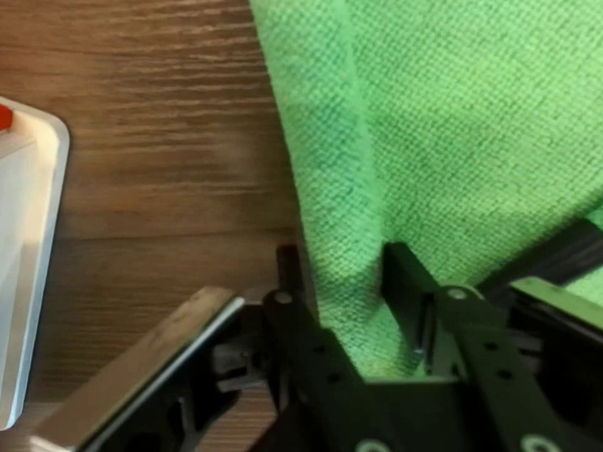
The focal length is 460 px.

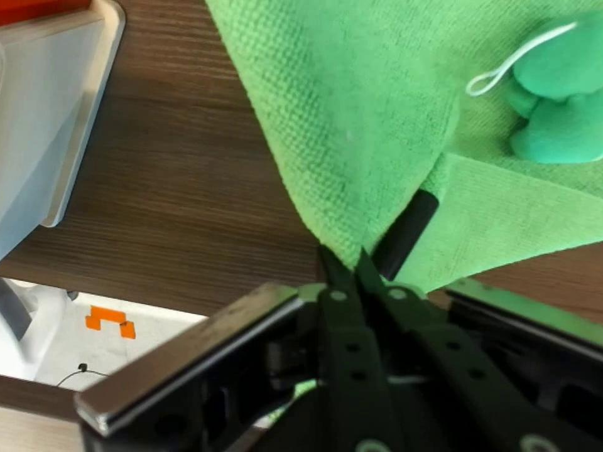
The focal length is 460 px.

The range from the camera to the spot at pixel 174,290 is 32.9 cm.
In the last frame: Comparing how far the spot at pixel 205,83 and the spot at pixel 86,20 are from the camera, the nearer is the spot at pixel 86,20.
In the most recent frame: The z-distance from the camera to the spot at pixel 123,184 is 29.1 cm.
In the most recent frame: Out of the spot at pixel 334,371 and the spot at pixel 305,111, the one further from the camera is the spot at pixel 305,111.
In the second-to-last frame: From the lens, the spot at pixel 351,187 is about 14.9 cm away.
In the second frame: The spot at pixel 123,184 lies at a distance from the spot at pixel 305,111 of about 18.4 cm.
